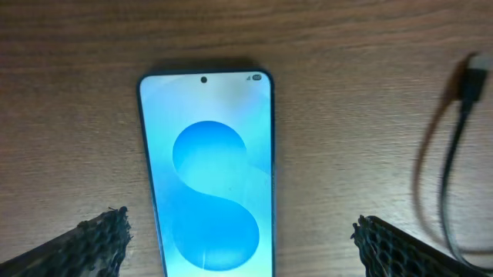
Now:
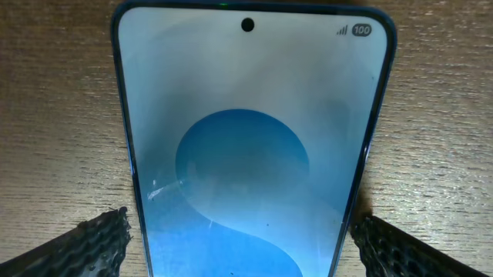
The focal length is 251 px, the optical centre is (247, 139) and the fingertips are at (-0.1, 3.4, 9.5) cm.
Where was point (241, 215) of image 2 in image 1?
[213, 185]
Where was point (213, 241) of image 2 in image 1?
[198, 206]
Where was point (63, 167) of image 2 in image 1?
[101, 170]
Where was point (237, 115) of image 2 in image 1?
[205, 126]
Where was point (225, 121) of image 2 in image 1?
[198, 130]
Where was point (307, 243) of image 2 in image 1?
[255, 199]
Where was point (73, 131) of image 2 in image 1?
[110, 146]
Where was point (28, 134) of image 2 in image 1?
[82, 151]
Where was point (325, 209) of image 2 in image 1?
[260, 174]
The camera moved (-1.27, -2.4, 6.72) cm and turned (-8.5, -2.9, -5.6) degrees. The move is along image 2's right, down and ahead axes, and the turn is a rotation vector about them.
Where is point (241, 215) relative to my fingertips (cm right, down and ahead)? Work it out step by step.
In image 1: (213, 185)
Lens distortion: small
With the camera's turn undone = (213, 185) rotated by (8.5, 2.9, 5.6) degrees = (224, 144)
Disparity in y = 144 - 215 = -71 px
Pixels from centre = 144 - 139 = 5 px
Depth = (focal length × move down - pixels from centre × move ahead) / disparity = (251 × (-2.4) - 5 × 6.72) / (-71) = (-602.4 - 33.6) / (-71) = -636 / (-71) = 9.0 cm
Right of the camera = (x - centre x) × depth / focal length = (241 - 247) × 9.0 / 251 = -0.2 cm
Down from the camera = (y - centre y) × depth / focal length = (215 - 139) × 9.0 / 251 = 2.7 cm
Offset = (right, down, depth) - fingertips = (-0.2, 2.7, 9.0) - (-0.1, 3.4, 9.5) = (-0.1, -0.7, -0.5) cm
Would closing now pinch that exact spot? yes
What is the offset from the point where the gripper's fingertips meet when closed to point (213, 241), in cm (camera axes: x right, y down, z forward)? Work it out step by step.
In image 1: (198, 206)
Lens distortion: small
With the camera's turn undone = (198, 206) rotated by (8.5, 2.9, 5.6) degrees = (208, 163)
Disparity in y = 163 - 241 = -78 px
Pixels from centre = 163 - 139 = 24 px
Depth = (focal length × move down - pixels from centre × move ahead) / disparity = (251 × (-2.4) - 24 × 6.72) / (-78) = (-602.4 - 161.28) / (-78) = -763.68 / (-78) = 9.8 cm
Right of the camera = (x - centre x) × depth / focal length = (213 - 247) × 9.8 / 251 = -1.3 cm
Down from the camera = (y - centre y) × depth / focal length = (241 - 139) × 9.8 / 251 = 4.0 cm
Offset = (right, down, depth) - fingertips = (-1.3, 4.0, 9.8) - (-0.1, 3.4, 9.5) = (-1.2, 0.6, 0.3) cm
Would closing now pinch that exact spot? yes
